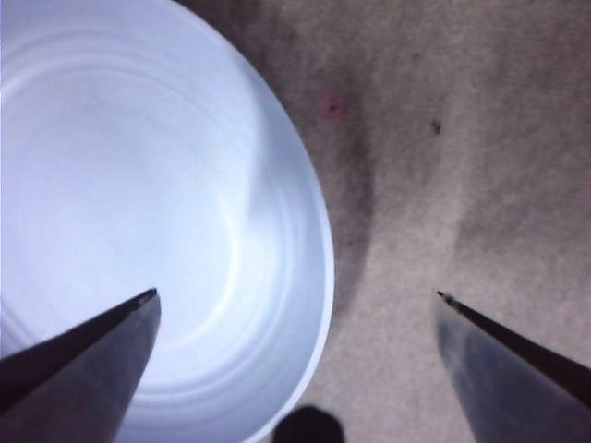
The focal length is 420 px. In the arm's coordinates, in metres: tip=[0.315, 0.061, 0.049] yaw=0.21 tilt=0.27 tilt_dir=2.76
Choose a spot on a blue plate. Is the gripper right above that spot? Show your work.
Blue plate: pixel (138, 211)
Where the gripper would land: (319, 270)
Offset right in the image ≈ -0.085 m
Offset up in the image ≈ 0.016 m
Image right, in the arm's axes = (cos(yaw), sin(yaw)) = (cos(0.21), sin(0.21)) = (0.978, 0.208)
Image up, in the arm's axes = (-sin(yaw), cos(yaw)) = (-0.208, 0.978)
Move = offset right · image right + offset up · image up = -0.085 · (0.978, 0.208) + 0.016 · (-0.208, 0.978) = (-0.086, -0.002) m
Target = tip + move = (0.315, 0.061) + (-0.086, -0.002) = (0.229, 0.059) m
Length of the move = √((-0.086)² + (-0.002)²) = 0.086 m
Lined up (within 0.02 m)? 0.086 ≥ 0.02, so no
